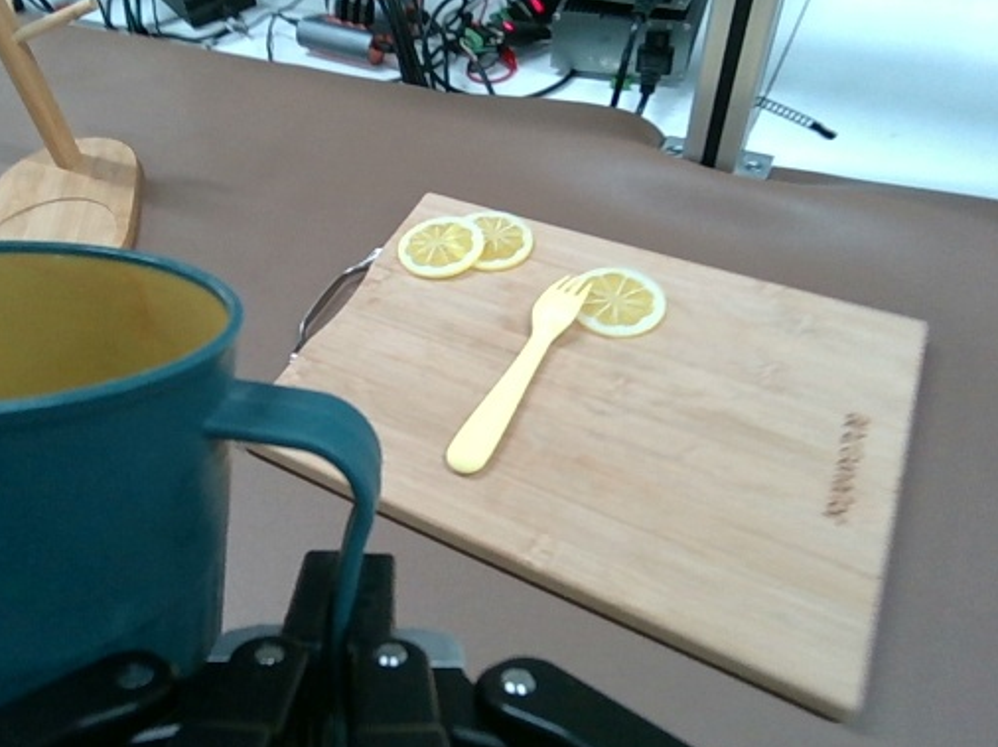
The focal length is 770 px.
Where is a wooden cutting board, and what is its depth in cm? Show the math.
Position in the image: (691, 477)
Edges: (290, 366), (891, 523)
Size in pixels = sqrt((891 - 290)^2 + (523 - 366)^2) = 621 px
Real size ≈ 32.8 cm
Depth = focal length * real size / size in pixels = 770 * 32.8 / 621 = 40.7 cm
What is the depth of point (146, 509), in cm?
10.5
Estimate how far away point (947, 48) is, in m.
0.67
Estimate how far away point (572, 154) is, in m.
0.59
